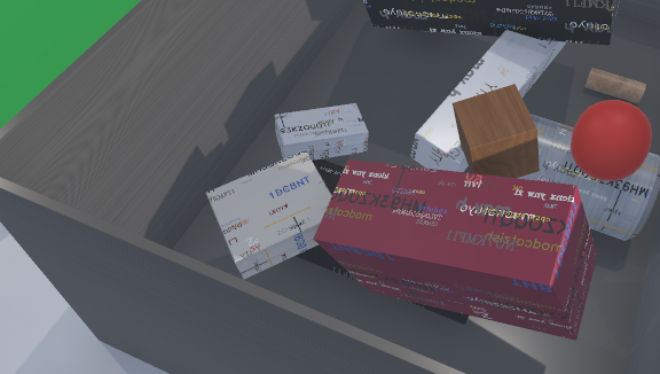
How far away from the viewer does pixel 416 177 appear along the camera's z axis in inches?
16.21

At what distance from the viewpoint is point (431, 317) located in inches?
20.30

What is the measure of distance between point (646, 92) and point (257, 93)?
16.55 inches

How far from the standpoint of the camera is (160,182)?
51.4 centimetres

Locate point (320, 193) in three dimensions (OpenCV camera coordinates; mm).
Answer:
(-7, 5, 485)

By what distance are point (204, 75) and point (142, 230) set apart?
0.13 m

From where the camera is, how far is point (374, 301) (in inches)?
20.75

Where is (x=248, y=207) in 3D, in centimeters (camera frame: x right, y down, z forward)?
(-6.2, 1.5, 48.8)

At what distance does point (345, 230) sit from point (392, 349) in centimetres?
15.0

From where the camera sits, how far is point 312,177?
0.50 m

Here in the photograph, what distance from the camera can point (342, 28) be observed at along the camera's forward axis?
0.74 metres

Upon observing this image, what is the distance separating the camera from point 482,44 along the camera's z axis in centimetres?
71.7

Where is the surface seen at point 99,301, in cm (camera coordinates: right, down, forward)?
(-15.0, 7.5, 42.5)

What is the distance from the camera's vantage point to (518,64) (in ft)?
1.71

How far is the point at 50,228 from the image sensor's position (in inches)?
13.88
